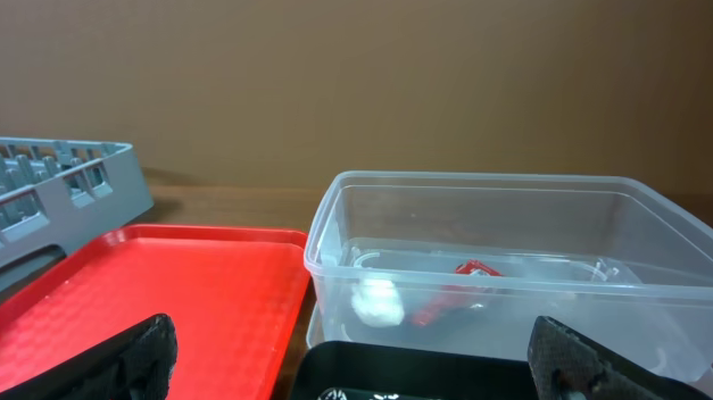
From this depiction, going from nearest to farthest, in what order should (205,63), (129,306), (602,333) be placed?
(602,333)
(129,306)
(205,63)

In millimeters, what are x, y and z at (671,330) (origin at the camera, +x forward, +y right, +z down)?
(251, 213, 88)

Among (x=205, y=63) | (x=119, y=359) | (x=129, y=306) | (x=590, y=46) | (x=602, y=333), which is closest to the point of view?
(x=119, y=359)

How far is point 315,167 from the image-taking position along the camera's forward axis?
0.613 meters

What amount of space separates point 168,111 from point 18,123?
0.954 feet

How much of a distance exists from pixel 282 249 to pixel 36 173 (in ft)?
1.395

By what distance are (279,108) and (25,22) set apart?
1.341 ft

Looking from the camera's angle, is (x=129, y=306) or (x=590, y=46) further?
(x=590, y=46)

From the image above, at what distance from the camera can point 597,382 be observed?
70 mm

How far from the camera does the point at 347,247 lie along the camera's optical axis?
1.434 feet

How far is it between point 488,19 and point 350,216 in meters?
0.323

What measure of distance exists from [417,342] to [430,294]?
0.056 meters

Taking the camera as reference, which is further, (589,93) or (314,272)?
(589,93)

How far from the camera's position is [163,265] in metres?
0.435

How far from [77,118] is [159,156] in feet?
0.490

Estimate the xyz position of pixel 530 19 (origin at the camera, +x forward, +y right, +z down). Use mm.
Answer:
(484, 229, -238)

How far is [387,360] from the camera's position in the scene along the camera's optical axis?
10.39 inches

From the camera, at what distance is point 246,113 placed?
582 mm

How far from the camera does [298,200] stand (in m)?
0.587

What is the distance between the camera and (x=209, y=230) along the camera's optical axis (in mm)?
484

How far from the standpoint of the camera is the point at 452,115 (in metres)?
0.551

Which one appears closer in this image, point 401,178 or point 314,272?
point 314,272

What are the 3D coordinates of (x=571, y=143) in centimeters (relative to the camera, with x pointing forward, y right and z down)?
(55.2, 32.2, -8.4)
